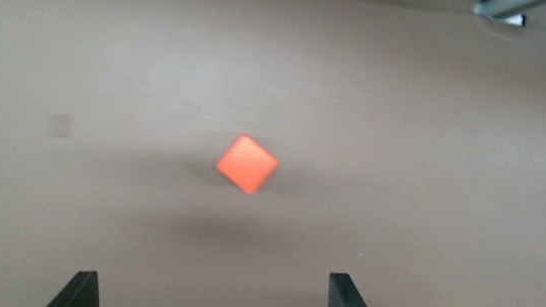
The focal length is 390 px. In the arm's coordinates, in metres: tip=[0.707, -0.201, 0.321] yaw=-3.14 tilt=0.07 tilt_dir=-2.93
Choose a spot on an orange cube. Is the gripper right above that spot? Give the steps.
Orange cube: at (246, 164)
Spot straight below the gripper: (213, 164)
Error right in the picture ≈ 0.037 m
Error up in the picture ≈ 0.008 m
Picture right, in the arm's axes = (cos(yaw), sin(yaw)) = (cos(-3.14), sin(-3.14)) = (-1.000, -0.002)
Picture up, in the arm's axes = (-sin(yaw), cos(yaw)) = (0.002, -1.000)
Move = error right · picture right + error up · picture up = 0.037 · (-1.000, -0.002) + 0.008 · (0.002, -1.000) = (-0.037, -0.008) m
New position = tip + move = (0.707, -0.201) + (-0.037, -0.008) = (0.670, -0.209) m
Distance to move = √((-0.037)² + (-0.008)²) = 0.038 m
Lined up (within 0.02 m)? 0.038 ≥ 0.02, so no
